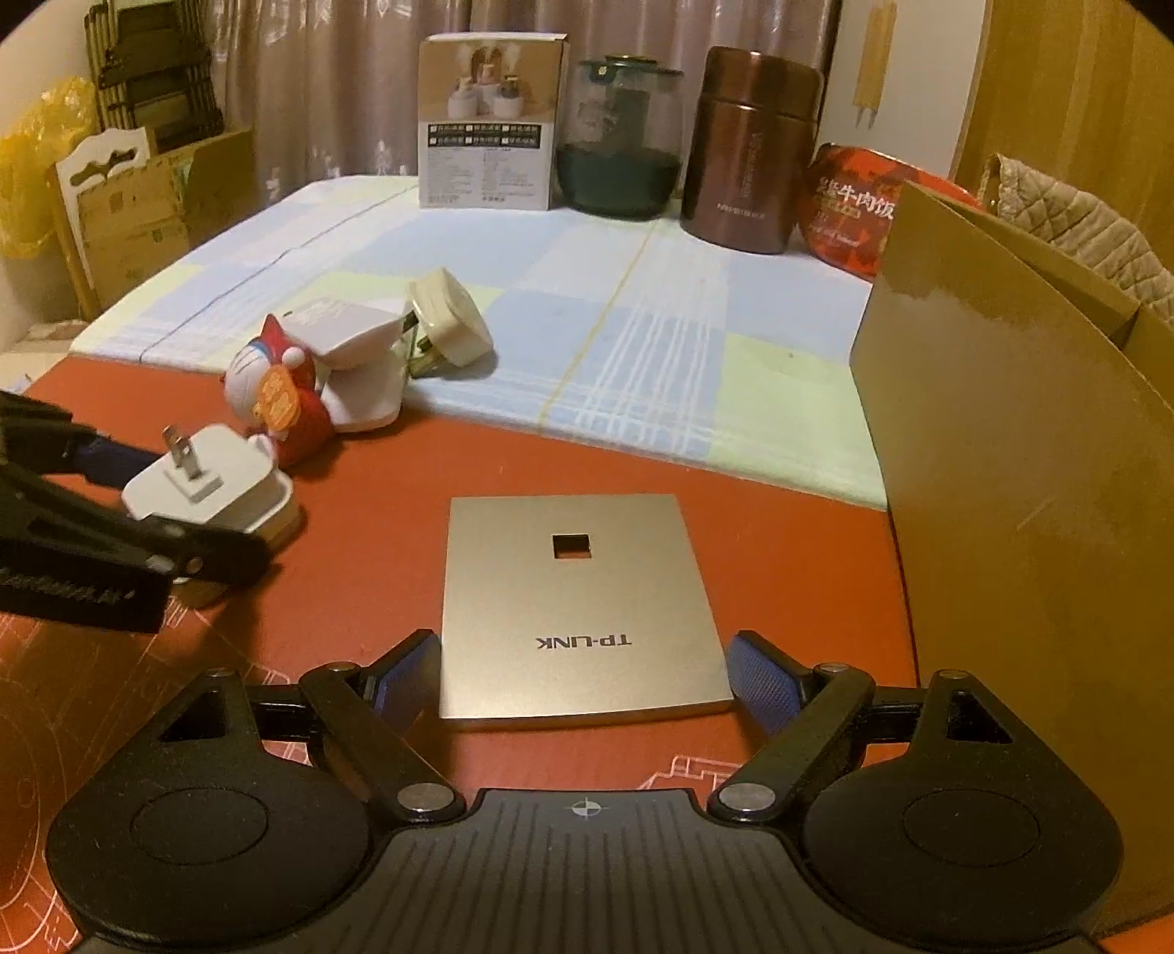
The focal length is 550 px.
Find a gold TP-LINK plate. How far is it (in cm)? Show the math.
Position in the image: (577, 607)
Opposite edges: (443, 611), (708, 606)
Span in the image = sqrt((708 - 443)^2 + (611 - 606)^2) = 265 px
Real span ≈ 7.7 cm
Depth = focal length * real span / span in the image = 550 * 7.7 / 265 = 16.0 cm
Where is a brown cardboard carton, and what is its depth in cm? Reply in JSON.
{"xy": [1025, 435], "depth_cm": 12.0}
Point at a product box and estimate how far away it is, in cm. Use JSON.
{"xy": [486, 87], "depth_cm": 38.7}
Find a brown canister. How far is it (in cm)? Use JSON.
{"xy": [760, 104], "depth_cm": 35.9}
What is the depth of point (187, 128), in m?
1.075
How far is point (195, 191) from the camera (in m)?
0.739
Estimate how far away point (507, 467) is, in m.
0.226
